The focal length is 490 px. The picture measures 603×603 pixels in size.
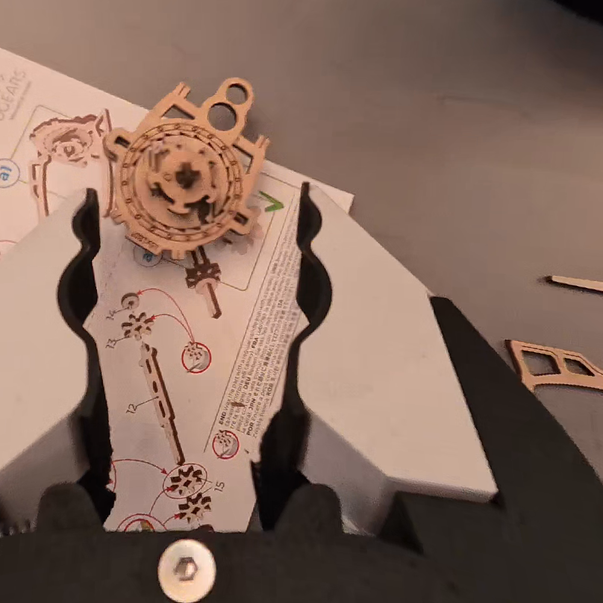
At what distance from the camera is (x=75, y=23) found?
149 millimetres

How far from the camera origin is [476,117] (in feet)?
0.67

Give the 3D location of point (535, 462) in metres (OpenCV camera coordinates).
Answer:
(0.029, 0.020, 0.075)

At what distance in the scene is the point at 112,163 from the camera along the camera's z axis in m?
0.15

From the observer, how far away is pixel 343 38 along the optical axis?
18.5cm

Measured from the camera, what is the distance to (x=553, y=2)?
22.0cm

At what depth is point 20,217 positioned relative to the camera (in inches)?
5.60

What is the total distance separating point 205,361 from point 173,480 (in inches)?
1.49

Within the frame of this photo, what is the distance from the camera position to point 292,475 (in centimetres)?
17.1

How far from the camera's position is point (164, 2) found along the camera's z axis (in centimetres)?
16.1

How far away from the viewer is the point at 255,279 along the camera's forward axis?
169 millimetres

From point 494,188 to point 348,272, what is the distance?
0.418ft

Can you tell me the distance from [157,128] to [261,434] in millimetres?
104

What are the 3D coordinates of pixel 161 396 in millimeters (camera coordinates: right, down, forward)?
(-47, 30, 157)

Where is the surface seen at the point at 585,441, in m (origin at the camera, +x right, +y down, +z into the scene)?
(0.099, 0.048, 0.212)
